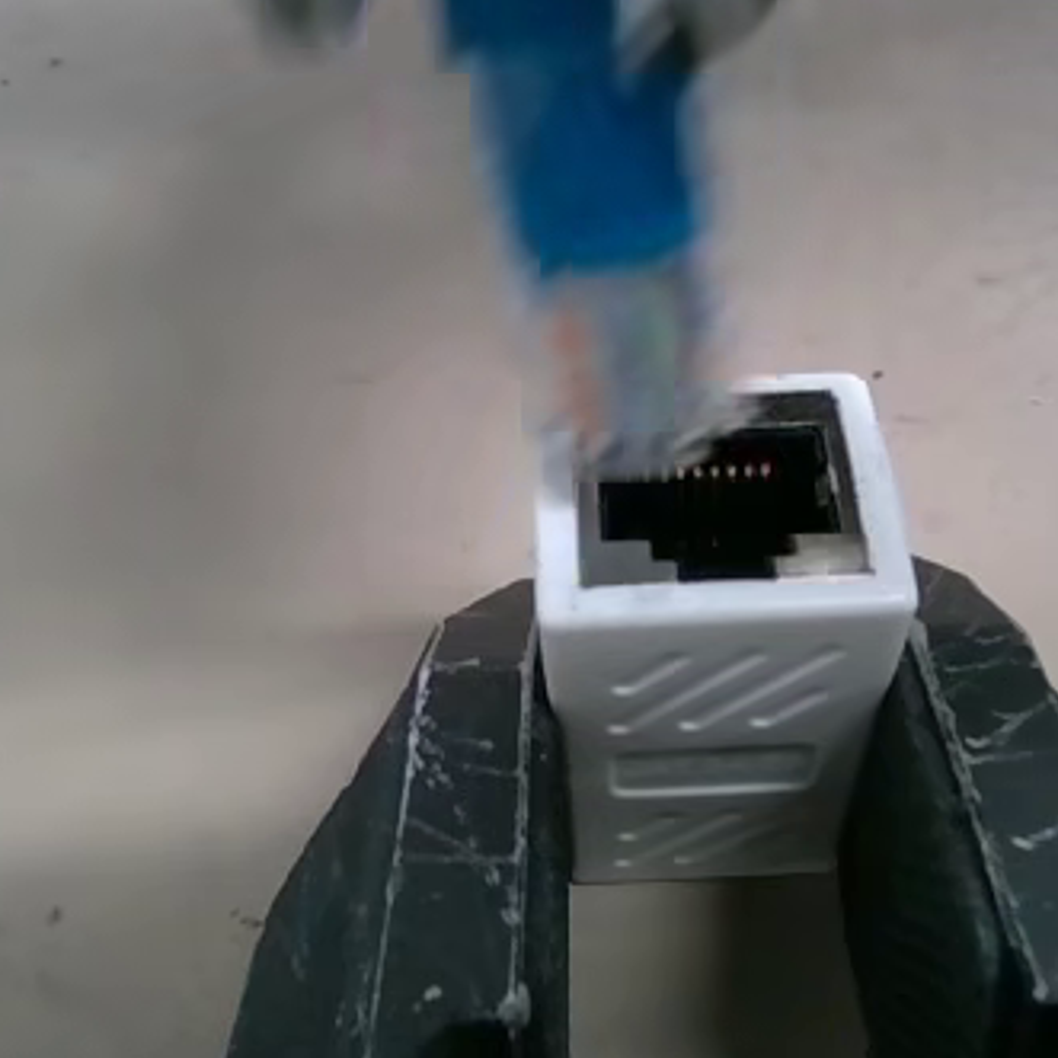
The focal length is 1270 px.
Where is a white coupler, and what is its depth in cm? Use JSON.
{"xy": [723, 624], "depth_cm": 7.0}
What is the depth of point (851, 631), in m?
0.07
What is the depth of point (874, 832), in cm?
7.6
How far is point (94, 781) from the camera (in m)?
0.10
